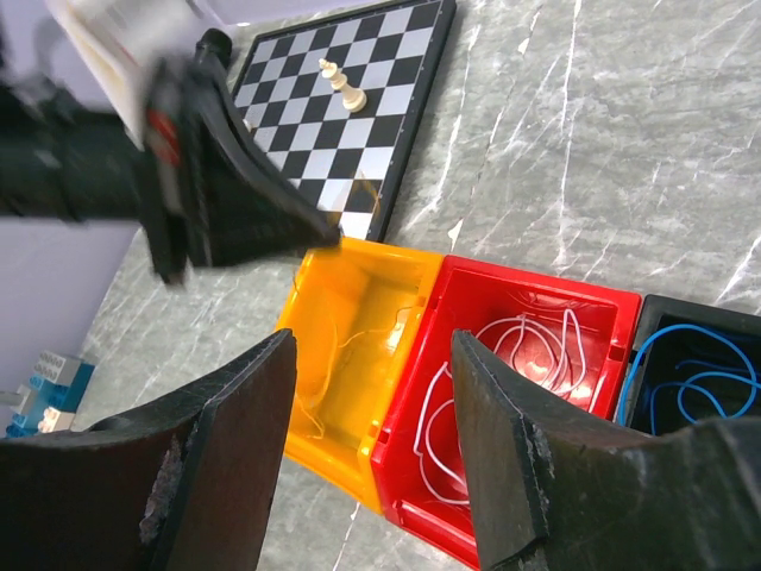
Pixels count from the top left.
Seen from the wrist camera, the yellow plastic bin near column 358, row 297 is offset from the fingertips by 2.4 cm left.
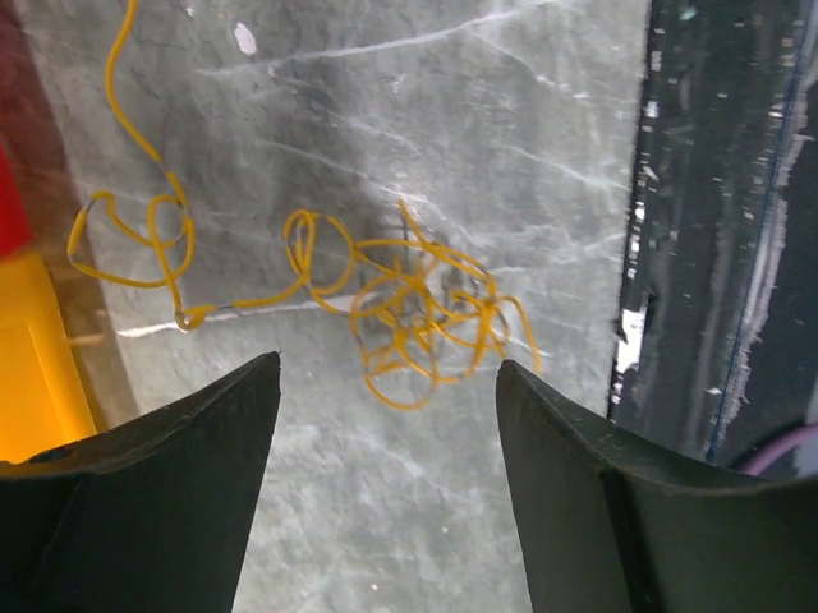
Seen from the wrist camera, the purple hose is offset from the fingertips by 21.9 cm right.
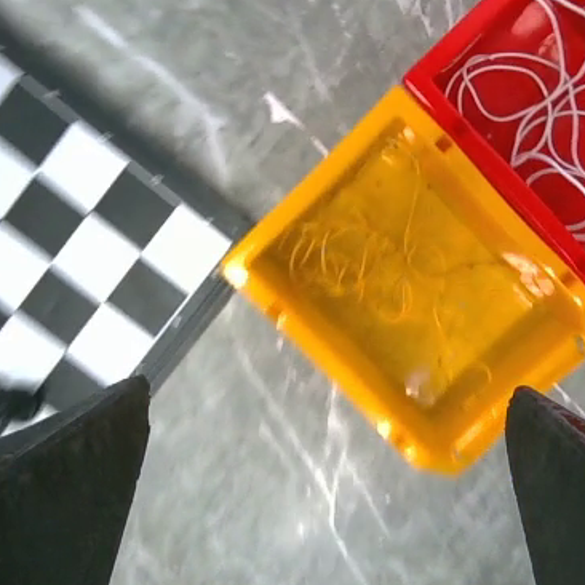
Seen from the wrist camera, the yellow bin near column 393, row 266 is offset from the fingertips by 2.9 cm right.
